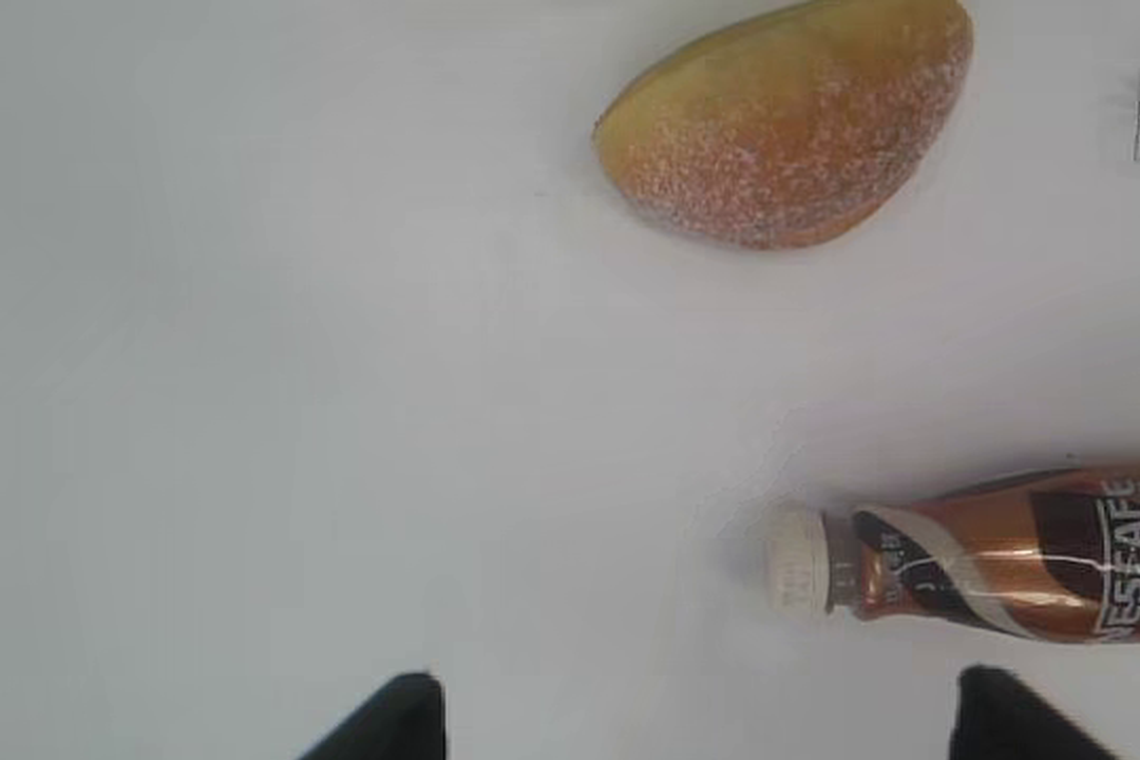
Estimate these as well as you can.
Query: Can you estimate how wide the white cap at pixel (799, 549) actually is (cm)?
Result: About 1.8 cm
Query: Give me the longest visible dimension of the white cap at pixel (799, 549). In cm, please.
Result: About 3.4 cm
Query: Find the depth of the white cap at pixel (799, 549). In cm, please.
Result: About 31.9 cm
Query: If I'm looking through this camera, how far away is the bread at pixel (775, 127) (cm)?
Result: About 28.5 cm
